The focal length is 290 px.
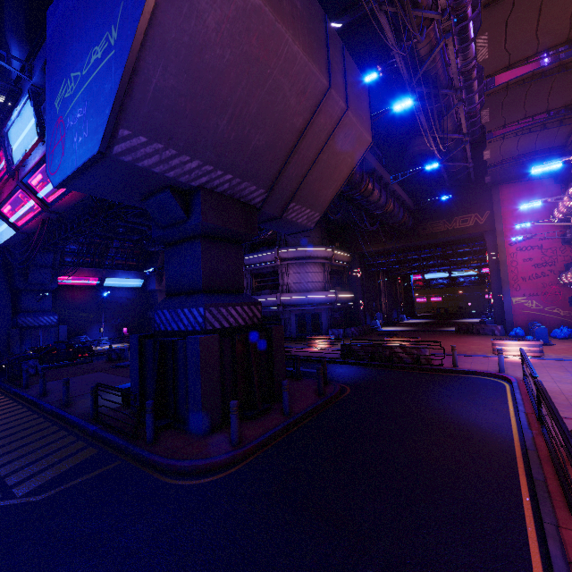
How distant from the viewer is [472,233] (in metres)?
26.9

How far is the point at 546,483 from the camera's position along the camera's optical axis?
5176mm

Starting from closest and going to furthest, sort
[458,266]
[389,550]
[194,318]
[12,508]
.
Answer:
[389,550], [12,508], [194,318], [458,266]

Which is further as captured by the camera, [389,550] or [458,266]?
[458,266]

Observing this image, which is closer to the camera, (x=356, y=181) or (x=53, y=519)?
(x=53, y=519)

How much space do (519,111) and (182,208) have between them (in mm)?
17340

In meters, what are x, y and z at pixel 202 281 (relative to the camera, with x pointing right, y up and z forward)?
(-2.76, 0.13, 9.44)

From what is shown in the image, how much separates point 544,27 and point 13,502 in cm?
2022

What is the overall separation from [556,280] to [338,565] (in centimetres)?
2708

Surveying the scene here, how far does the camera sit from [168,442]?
299 inches

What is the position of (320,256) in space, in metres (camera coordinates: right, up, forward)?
(3.48, 2.94, 28.94)

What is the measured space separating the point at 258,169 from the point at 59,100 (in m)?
6.17

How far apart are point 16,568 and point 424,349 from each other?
15.8 m

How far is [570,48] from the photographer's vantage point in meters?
10.5

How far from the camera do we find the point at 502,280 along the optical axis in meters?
23.6

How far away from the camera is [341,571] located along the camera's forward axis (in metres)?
3.89

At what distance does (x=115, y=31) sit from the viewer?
6.41m

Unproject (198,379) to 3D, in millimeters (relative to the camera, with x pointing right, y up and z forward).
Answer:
(-2440, -2615, 8008)

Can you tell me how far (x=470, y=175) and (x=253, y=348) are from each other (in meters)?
28.4

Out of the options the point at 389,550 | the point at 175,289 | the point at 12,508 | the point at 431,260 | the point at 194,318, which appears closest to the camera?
the point at 389,550

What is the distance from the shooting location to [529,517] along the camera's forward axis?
4.64 m

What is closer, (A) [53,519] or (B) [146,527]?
(B) [146,527]

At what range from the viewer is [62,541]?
15.4 feet
